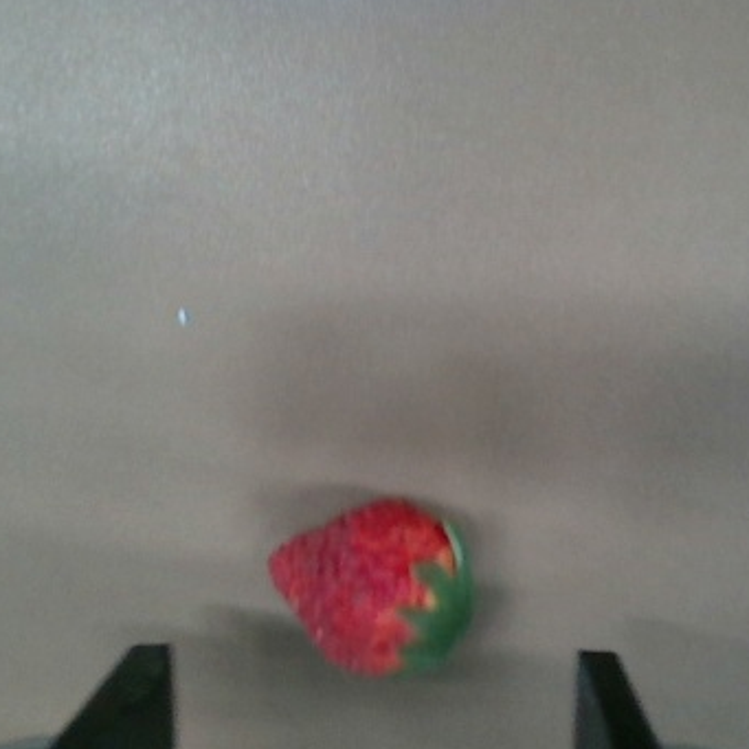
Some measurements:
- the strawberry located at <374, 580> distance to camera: 15.2 cm.
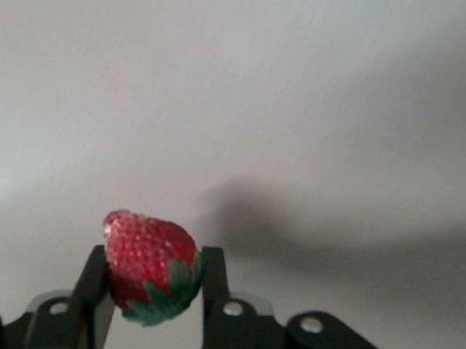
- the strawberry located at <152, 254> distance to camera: 13.7 cm.
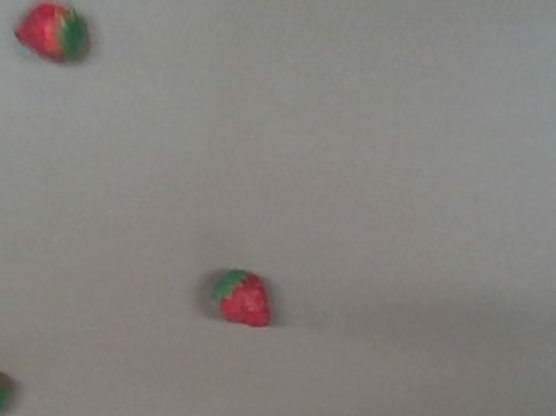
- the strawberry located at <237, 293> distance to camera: 47.7 cm.
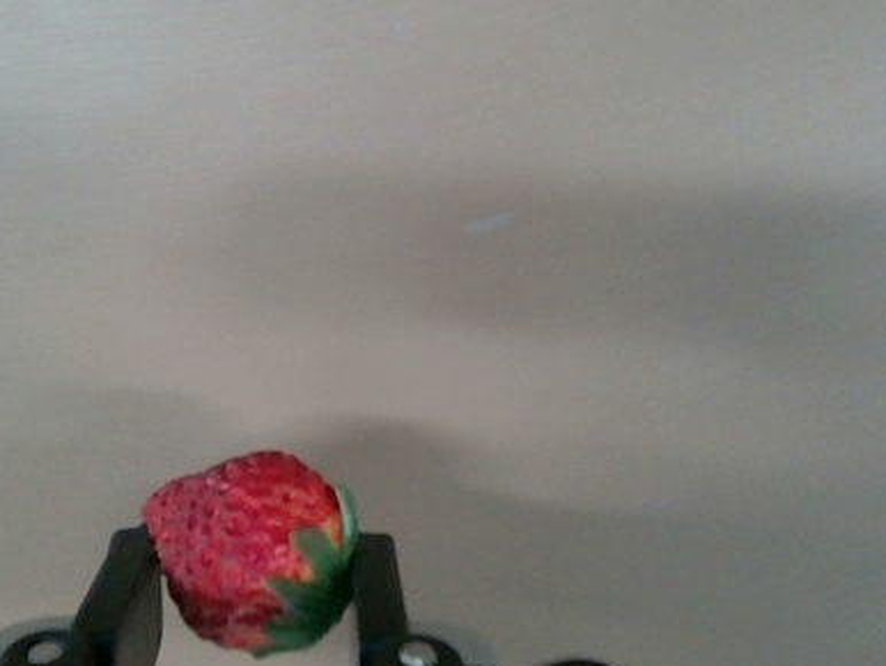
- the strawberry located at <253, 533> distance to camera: 13.9 cm.
